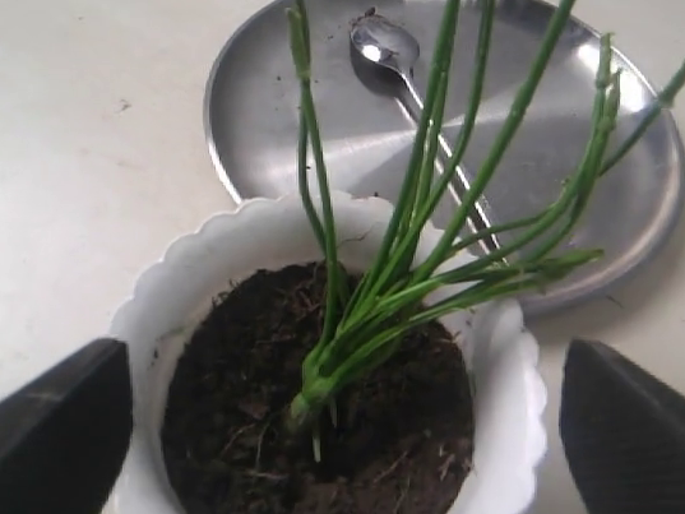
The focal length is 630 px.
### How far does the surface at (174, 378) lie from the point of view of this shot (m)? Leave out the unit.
0.194

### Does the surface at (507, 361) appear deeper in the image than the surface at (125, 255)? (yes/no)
No.

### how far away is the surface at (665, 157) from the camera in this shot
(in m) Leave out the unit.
0.328

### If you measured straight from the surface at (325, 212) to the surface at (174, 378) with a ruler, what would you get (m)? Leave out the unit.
0.068

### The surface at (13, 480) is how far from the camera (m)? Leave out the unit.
0.074

